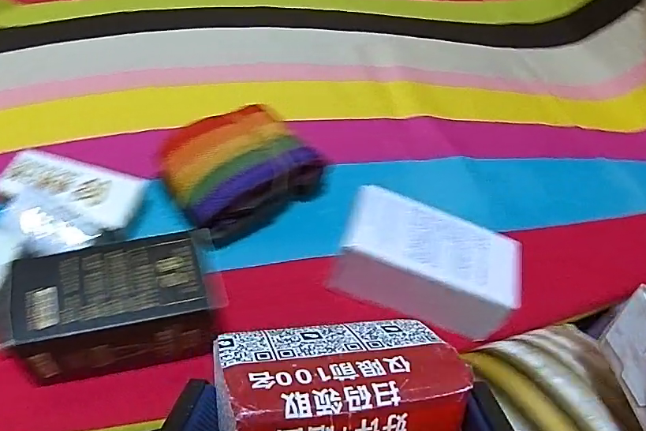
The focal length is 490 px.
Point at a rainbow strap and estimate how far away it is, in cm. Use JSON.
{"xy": [236, 162], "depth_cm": 22.5}
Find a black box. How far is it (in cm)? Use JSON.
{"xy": [117, 305], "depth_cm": 16.1}
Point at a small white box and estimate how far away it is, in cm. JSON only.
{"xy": [412, 258], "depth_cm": 21.0}
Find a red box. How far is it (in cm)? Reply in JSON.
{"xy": [324, 407], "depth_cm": 9.7}
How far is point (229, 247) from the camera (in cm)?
23.5
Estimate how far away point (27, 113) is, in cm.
25.7
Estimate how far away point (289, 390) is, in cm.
9.9
